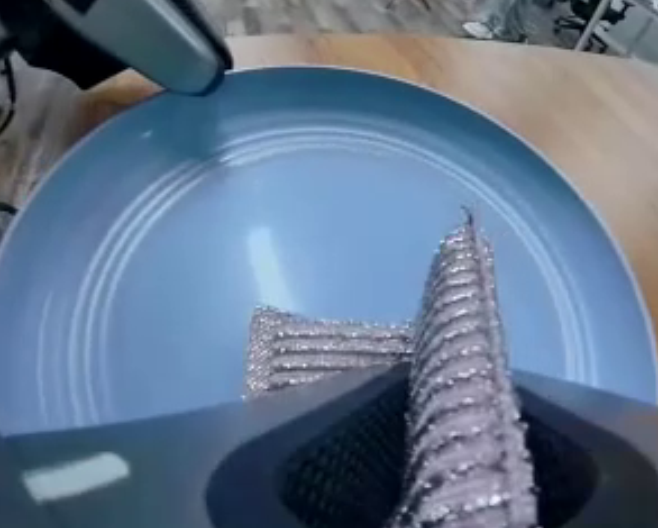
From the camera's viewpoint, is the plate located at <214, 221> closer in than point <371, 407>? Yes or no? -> No.
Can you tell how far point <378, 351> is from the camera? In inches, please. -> 4.8
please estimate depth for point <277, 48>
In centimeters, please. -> 24.4
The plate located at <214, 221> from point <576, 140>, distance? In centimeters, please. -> 26.6
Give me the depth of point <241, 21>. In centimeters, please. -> 166.7
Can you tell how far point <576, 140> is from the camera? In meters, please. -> 0.212
